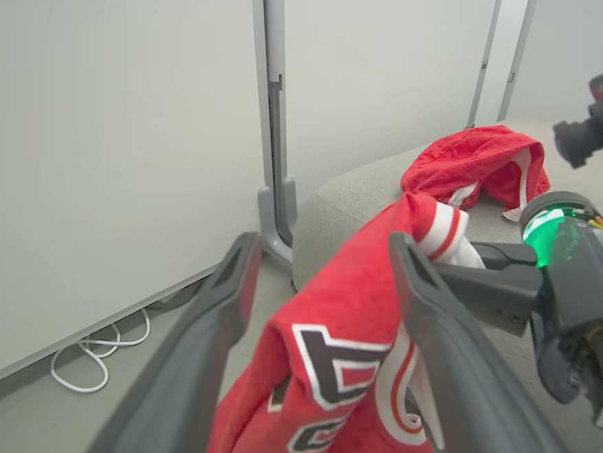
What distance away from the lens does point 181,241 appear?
78.0cm

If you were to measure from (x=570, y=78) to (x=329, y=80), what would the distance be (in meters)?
0.980

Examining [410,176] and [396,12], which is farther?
[396,12]

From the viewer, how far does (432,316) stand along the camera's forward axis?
0.228 ft

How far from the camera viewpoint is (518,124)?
0.943 m

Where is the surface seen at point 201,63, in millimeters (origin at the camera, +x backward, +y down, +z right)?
(-650, -311, -188)

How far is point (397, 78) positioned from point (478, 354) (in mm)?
1138

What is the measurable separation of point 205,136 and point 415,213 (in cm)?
65.5

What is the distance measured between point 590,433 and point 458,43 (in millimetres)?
1279

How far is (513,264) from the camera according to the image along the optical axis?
136mm

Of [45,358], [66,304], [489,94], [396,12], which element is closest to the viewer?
[66,304]

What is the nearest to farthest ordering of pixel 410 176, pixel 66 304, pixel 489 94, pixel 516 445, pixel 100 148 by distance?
1. pixel 516 445
2. pixel 410 176
3. pixel 100 148
4. pixel 66 304
5. pixel 489 94

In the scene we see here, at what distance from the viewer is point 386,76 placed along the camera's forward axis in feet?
3.288

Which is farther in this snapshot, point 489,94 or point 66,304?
point 489,94

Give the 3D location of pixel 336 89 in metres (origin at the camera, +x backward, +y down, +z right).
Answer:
(-0.900, -0.373, 0.097)

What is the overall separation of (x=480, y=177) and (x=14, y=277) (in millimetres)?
763

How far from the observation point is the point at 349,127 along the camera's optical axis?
99.6 cm

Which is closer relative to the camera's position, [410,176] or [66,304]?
[410,176]

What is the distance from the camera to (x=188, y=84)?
0.652 metres

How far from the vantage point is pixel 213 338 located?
0.076 metres

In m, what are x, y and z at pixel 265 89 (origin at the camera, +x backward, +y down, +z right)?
(-0.765, -0.310, -0.079)

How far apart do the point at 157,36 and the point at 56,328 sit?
1.871ft

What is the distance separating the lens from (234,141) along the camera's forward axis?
0.766 m
